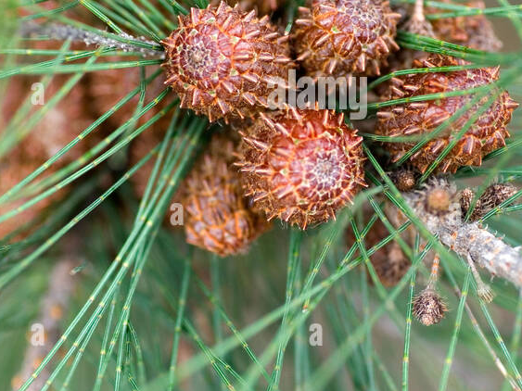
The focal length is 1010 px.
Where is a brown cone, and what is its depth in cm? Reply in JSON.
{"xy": [445, 115], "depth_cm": 16.2}
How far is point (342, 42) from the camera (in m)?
0.161
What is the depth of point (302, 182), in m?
0.158
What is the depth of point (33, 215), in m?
0.197
